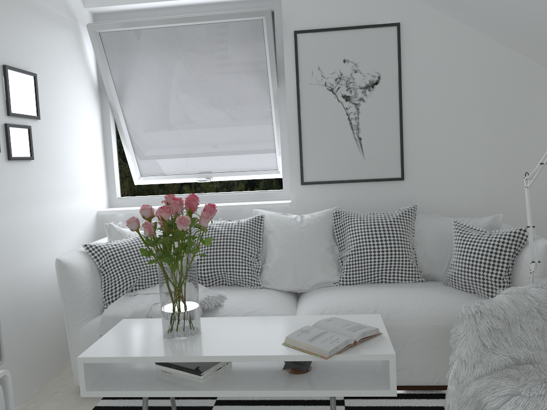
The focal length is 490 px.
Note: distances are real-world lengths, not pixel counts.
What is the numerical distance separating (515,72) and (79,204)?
10.1 feet

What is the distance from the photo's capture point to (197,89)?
3.66 m

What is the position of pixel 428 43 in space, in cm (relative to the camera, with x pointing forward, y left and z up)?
(333, -105, 110)

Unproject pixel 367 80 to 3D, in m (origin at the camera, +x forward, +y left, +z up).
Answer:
(3.39, -0.65, 0.86)

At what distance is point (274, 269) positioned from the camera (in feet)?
9.81

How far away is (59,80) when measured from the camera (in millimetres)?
3145

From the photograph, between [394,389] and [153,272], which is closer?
[394,389]

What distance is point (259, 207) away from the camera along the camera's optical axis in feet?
11.4

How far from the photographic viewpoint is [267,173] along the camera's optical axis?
13.2 feet

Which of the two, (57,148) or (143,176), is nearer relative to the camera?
(57,148)

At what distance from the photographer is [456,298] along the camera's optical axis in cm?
259

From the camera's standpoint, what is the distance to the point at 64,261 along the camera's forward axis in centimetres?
265

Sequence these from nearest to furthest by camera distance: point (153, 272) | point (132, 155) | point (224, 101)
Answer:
point (153, 272), point (224, 101), point (132, 155)

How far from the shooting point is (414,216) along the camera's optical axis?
3.07m

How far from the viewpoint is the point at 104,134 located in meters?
3.75

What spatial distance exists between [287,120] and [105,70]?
1396 mm

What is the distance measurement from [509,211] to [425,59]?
1.20 meters

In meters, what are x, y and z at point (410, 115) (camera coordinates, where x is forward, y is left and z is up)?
(3.39, -0.95, 0.62)

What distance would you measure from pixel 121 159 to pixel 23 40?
5.47 m

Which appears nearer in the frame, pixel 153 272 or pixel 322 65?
pixel 153 272

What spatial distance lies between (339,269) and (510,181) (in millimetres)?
1390

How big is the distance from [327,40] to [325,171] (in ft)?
2.97

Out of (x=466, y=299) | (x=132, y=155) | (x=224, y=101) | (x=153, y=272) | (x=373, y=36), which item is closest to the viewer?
(x=466, y=299)
